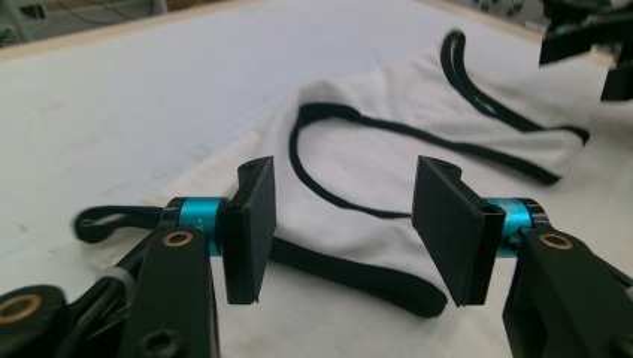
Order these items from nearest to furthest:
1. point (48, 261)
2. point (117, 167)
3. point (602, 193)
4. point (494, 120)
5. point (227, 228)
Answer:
point (227, 228) → point (48, 261) → point (117, 167) → point (602, 193) → point (494, 120)

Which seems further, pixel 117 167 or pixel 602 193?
pixel 602 193

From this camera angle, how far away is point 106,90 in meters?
0.258

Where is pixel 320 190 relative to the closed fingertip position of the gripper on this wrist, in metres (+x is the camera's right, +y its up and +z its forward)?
(-0.007, 0.001, 0.088)

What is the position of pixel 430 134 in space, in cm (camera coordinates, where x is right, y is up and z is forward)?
(8.8, 3.4, 25.1)

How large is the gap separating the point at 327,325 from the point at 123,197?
134 millimetres

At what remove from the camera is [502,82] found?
1.061ft

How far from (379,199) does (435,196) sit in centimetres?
10.6

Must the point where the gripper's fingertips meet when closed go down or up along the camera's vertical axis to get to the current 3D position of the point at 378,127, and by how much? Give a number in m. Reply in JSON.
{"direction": "up", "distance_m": 0.048}

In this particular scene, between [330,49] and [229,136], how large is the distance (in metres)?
0.181

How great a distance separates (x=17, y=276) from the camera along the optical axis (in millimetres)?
148

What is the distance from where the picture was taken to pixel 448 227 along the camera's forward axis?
89 millimetres

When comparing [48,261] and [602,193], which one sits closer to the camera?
[48,261]

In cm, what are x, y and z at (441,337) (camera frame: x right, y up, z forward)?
(5.6, -7.2, 14.6)

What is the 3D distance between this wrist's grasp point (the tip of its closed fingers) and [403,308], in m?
0.075

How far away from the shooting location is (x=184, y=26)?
1.173 ft

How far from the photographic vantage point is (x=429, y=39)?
40.2 cm

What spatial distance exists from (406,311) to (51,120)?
26.3cm

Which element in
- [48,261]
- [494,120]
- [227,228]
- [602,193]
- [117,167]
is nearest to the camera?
[227,228]

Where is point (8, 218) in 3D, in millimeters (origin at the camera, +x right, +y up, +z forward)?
(-162, -21, 169)

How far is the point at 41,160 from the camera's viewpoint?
0.653 feet

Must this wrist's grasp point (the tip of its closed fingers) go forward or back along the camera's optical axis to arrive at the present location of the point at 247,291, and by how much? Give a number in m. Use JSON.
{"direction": "back", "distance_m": 0.033}

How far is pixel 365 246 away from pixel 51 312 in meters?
0.143

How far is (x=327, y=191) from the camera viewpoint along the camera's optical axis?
0.662ft

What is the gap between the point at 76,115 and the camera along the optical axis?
0.232 m

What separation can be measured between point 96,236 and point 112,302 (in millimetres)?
121

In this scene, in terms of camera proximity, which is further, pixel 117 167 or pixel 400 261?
pixel 117 167
